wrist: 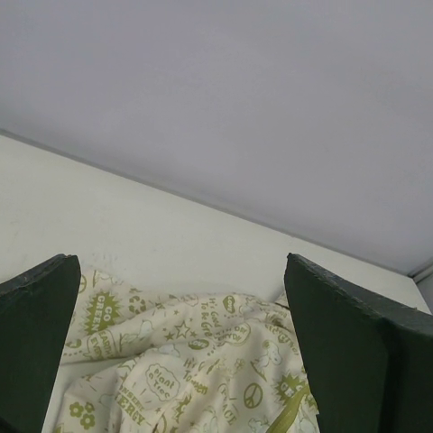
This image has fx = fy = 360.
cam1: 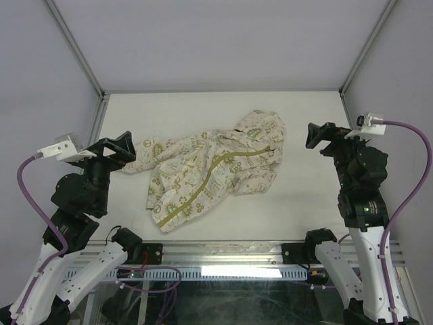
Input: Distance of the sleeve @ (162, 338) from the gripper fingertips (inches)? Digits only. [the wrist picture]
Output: 14.7
